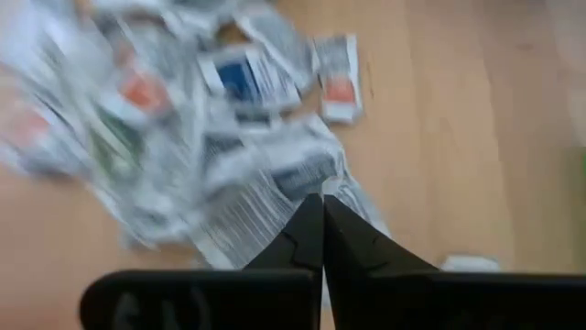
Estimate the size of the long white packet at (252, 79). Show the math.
Actual size ≈ 4.1 cm
Opposite edges: (211, 92), (280, 71)
Size in the image = √((280 − 211)² + (92 − 71)²) = 72 px
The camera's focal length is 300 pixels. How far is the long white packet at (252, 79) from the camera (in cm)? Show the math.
Distance = focal length × actual size / size in the image = 300 × 4.1 / 72 = 17.1 cm
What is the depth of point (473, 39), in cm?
19.5
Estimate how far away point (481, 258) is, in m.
0.164
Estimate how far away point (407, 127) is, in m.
0.179
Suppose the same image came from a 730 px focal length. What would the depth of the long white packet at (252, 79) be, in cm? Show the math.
Distance = focal length × actual size / size in the image = 730 × 4.1 / 72 = 41.6 cm
